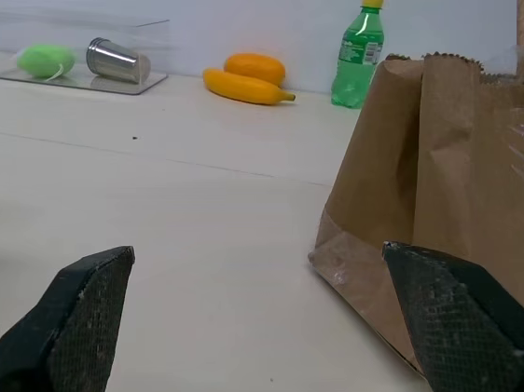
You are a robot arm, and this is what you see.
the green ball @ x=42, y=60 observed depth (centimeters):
55.1
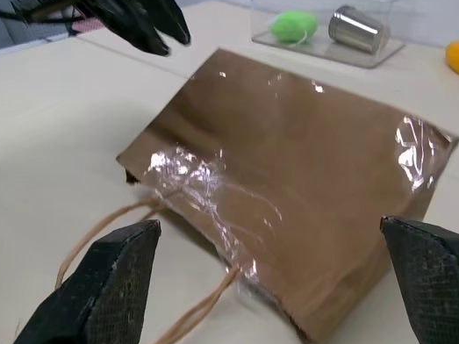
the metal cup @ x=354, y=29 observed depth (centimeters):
56.8
